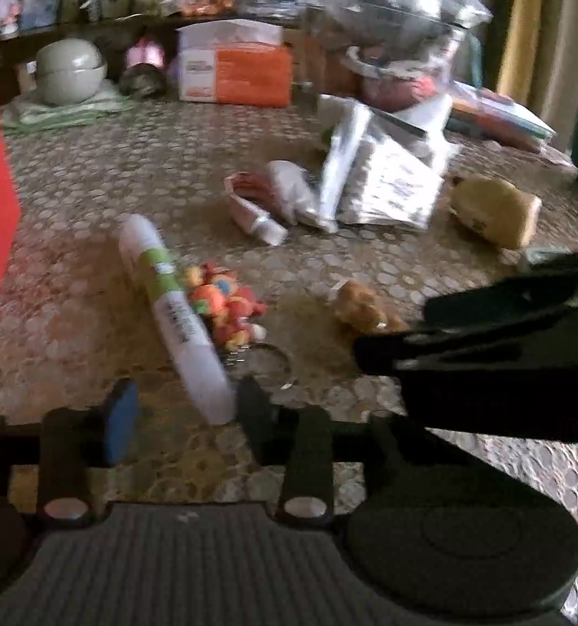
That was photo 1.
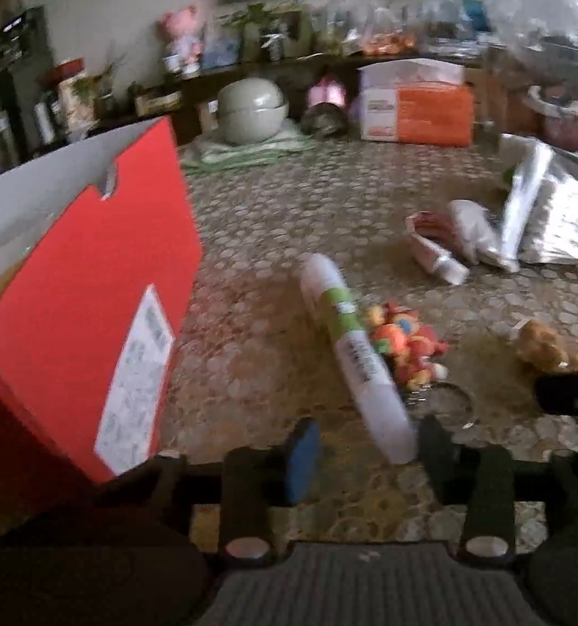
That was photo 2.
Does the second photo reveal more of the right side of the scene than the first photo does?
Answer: No
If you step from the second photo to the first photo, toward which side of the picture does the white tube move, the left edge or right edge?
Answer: Left edge
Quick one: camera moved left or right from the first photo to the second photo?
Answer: Left
